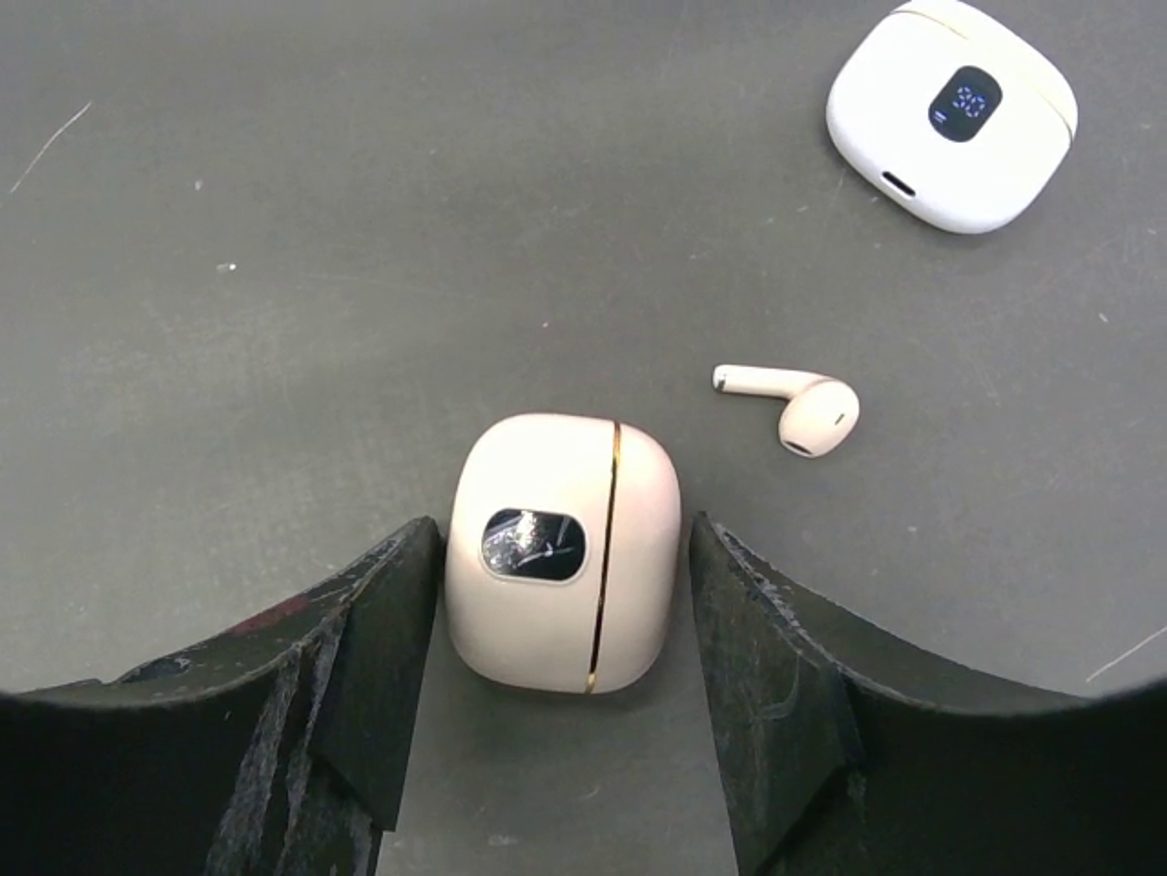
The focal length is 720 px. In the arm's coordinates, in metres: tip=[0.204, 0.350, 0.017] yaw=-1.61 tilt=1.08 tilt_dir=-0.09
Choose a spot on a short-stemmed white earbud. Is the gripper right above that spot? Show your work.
Short-stemmed white earbud: pixel (821, 415)
Spot straight below the gripper: (565, 540)
Offset right in the picture ≈ 0.054 m
Offset up in the picture ≈ 0.027 m
Picture right, in the arm's axes = (cos(yaw), sin(yaw)) = (cos(-1.61), sin(-1.61)) = (-0.039, -0.999)
Picture up, in the arm's axes = (-sin(yaw), cos(yaw)) = (0.999, -0.039)
Move = offset right × picture right + offset up × picture up = 0.054 × (-0.039, -0.999) + 0.027 × (0.999, -0.039) = (0.025, -0.055) m
Goal = tip + move = (0.204, 0.350) + (0.025, -0.055) = (0.229, 0.295) m
Distance to move = √(0.025² + (-0.055)²) = 0.060 m
Lined up (within 0.02 m)? 0.060 ≥ 0.02, so no
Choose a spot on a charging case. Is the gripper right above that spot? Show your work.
Charging case: pixel (954, 117)
Spot straight below the gripper: (565, 540)
Offset right in the picture ≈ 0.082 m
Offset up in the picture ≈ 0.091 m
Picture right, in the arm's axes = (cos(yaw), sin(yaw)) = (cos(-1.61), sin(-1.61)) = (-0.039, -0.999)
Picture up, in the arm's axes = (-sin(yaw), cos(yaw)) = (0.999, -0.039)
Move = offset right × picture right + offset up × picture up = 0.082 × (-0.039, -0.999) + 0.091 × (0.999, -0.039) = (0.088, -0.085) m
Goal = tip + move = (0.204, 0.350) + (0.088, -0.085) = (0.292, 0.265) m
Distance to move = √(0.088² + (-0.085)²) = 0.122 m
Lined up (within 0.02 m)? 0.122 ≥ 0.02, so no
